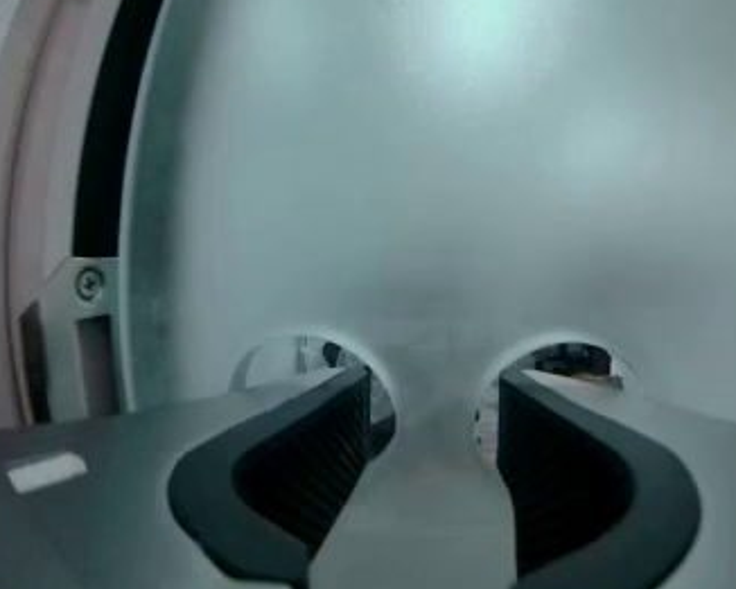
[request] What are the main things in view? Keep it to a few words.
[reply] Gripper fingers, a pale panel with holes, a screw
[request] What is the distance between the point at (217, 44) and the frosted pane at (581, 48), measured point to point? Measure in centimeters.
[reply] 13.5
[request] For this image, determine the depth of the point at (432, 12). Measure in centimeters.
[reply] 8.7
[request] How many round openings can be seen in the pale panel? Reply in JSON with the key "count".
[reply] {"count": 2}
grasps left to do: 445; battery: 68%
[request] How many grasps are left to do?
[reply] There are 445 grasps left to do.
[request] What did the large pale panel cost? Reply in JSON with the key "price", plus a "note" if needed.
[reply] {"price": null, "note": "The photo doesn't show what the panel cost."}
[request] checking depth order, the frosted pane at (581, 48) or the point at (217, 44) nearer the camera?
[reply] frosted pane at (581, 48)
[request] Please tell me the depth of the point at (434, 82) as seen from the camera. Measure in centimeters.
[reply] 9.4
